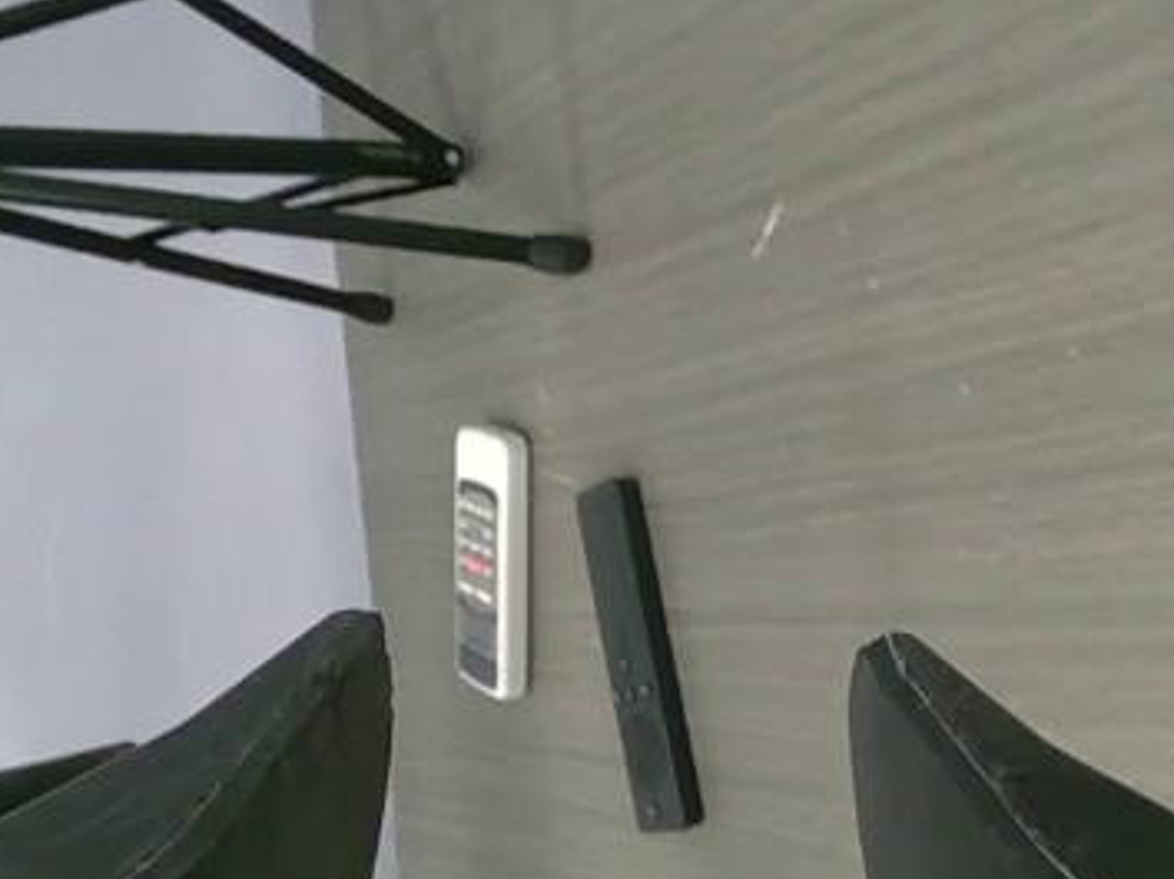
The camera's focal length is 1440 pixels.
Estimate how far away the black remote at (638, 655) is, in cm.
60.8
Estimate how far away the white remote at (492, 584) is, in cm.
72.3
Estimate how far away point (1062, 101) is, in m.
0.411
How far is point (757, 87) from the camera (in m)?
0.527
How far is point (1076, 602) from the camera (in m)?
0.422
